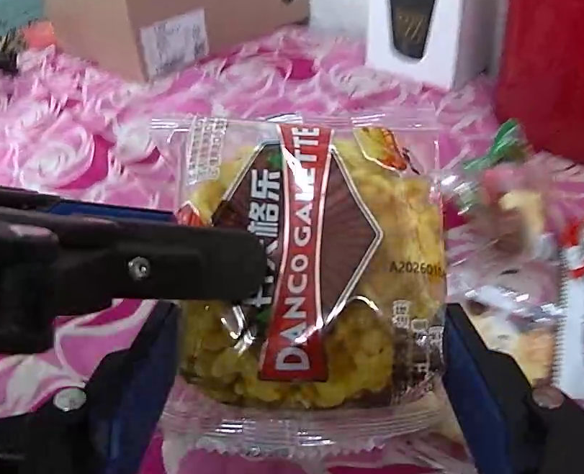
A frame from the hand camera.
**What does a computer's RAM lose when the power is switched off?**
The data stored in it

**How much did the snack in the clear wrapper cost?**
Can't tell from the photo

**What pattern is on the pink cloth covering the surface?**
A pink and white floral pattern

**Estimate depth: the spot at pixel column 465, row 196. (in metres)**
0.221

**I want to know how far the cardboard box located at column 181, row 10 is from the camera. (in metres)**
0.409

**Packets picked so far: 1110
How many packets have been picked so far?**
1110 packets

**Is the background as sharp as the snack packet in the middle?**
No, it is blurrier

